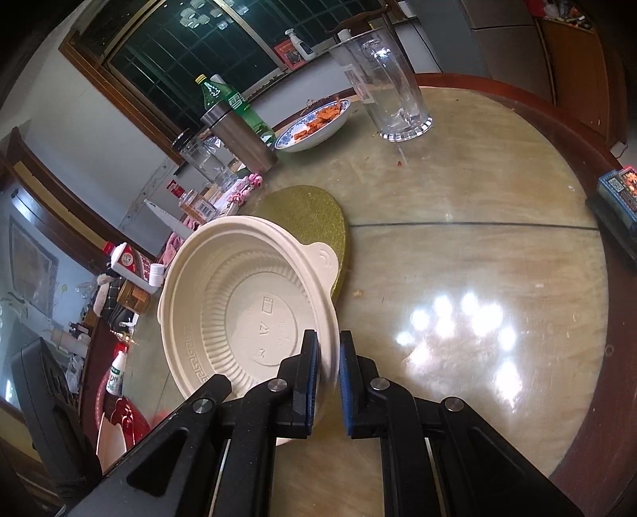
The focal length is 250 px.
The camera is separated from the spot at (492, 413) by twelve centimetres.
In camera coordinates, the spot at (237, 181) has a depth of fifty-seven centimetres.
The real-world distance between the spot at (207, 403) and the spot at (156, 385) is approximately forty-three centimetres.
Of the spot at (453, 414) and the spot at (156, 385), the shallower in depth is the spot at (453, 414).
